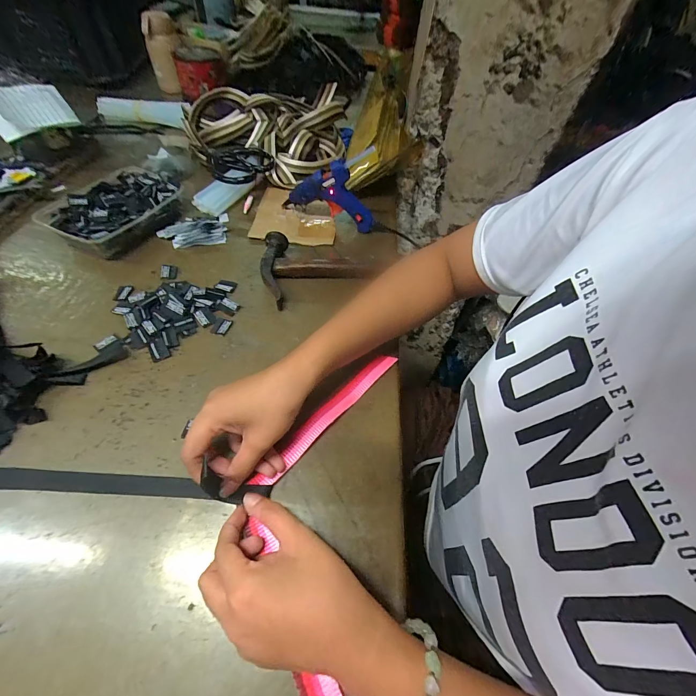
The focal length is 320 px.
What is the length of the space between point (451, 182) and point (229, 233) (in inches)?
14.04

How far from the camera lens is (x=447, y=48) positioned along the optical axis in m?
0.399

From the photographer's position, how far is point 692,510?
5.12 inches

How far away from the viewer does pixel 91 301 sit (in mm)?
398

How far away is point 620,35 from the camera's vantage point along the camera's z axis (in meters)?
0.374

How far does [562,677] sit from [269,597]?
0.155 m

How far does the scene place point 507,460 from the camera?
0.702ft

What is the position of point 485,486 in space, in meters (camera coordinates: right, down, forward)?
(0.094, 0.095, 0.223)

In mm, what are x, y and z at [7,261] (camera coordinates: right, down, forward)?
(-444, -112, 424)

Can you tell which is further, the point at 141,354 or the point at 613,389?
the point at 141,354

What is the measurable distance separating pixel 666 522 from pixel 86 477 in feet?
1.276

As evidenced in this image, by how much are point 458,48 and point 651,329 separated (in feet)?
1.428

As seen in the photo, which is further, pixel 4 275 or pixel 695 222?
pixel 4 275

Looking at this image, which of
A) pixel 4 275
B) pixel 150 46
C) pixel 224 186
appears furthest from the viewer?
pixel 150 46

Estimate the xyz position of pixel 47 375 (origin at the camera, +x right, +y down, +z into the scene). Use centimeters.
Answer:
(-29.7, 2.7, 32.1)

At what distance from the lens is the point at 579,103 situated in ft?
1.408

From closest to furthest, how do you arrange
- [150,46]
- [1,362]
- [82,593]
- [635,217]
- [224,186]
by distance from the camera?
[635,217], [82,593], [1,362], [224,186], [150,46]

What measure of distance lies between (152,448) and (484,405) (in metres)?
0.291

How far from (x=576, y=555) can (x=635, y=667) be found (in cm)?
4.0

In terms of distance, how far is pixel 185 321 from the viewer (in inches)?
15.08

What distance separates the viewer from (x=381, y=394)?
350 millimetres

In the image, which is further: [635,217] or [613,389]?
[635,217]

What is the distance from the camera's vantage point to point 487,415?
0.766ft
